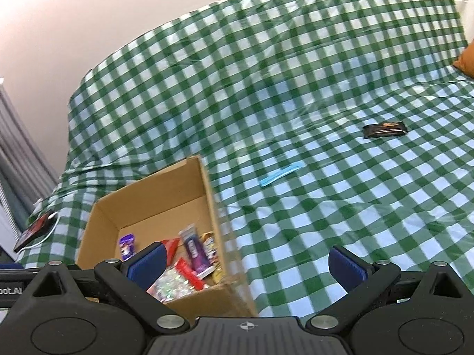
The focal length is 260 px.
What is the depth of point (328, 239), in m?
0.43
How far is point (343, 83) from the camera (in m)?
0.71
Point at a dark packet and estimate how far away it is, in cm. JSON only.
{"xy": [385, 131], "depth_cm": 58.7}
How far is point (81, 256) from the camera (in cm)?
41.2
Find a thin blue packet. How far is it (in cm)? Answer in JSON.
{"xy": [280, 174], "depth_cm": 61.7}
